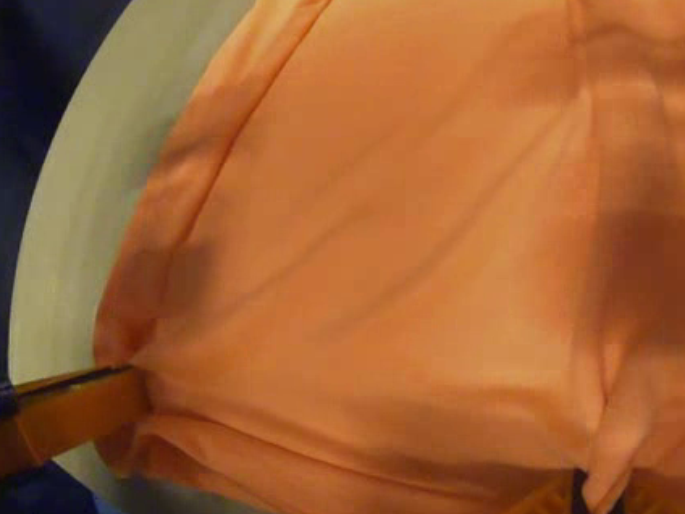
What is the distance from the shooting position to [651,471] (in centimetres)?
10.4

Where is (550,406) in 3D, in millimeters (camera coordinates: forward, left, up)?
(126, -53, -46)

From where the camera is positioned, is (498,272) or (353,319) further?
(353,319)

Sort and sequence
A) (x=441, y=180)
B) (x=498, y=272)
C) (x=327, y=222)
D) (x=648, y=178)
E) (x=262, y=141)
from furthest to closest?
(x=262, y=141) → (x=327, y=222) → (x=441, y=180) → (x=498, y=272) → (x=648, y=178)

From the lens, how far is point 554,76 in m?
0.153

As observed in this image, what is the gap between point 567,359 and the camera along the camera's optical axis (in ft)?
0.410

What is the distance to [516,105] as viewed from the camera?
16.0cm

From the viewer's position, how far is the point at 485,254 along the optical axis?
150 millimetres

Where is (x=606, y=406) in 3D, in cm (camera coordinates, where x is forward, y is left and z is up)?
(11.2, -6.3, -4.4)

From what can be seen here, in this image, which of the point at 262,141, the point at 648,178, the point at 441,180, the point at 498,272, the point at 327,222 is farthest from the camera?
the point at 262,141

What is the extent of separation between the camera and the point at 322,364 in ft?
0.581

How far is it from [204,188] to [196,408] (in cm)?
11.3

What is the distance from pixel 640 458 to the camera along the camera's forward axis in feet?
0.347

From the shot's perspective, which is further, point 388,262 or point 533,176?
point 388,262

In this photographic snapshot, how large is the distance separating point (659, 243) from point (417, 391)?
86mm

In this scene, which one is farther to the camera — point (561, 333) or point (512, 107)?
point (512, 107)

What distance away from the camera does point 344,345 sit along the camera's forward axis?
173 millimetres

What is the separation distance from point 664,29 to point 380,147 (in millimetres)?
111

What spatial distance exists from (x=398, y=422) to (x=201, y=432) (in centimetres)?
10.4

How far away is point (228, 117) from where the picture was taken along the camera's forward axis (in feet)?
0.832

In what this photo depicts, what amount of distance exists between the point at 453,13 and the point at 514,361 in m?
0.157

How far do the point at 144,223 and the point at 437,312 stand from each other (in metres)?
0.183

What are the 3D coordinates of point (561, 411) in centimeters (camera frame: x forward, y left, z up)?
(12.3, -5.5, -4.7)
